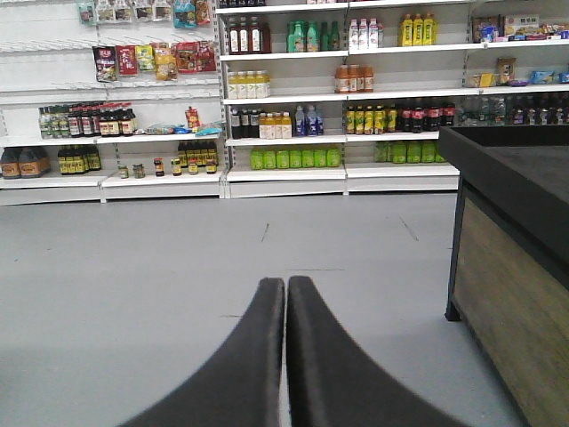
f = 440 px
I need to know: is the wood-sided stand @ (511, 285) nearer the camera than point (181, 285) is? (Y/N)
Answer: Y
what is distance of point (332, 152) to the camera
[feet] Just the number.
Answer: 10.8
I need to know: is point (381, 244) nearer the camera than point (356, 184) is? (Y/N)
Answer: Y
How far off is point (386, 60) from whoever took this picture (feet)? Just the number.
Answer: 10.6
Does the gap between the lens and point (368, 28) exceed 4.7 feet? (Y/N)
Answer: Y
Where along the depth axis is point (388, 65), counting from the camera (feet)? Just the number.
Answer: 10.6
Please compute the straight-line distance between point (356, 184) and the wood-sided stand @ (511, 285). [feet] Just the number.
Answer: 6.6
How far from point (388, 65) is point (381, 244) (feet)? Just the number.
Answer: 5.0
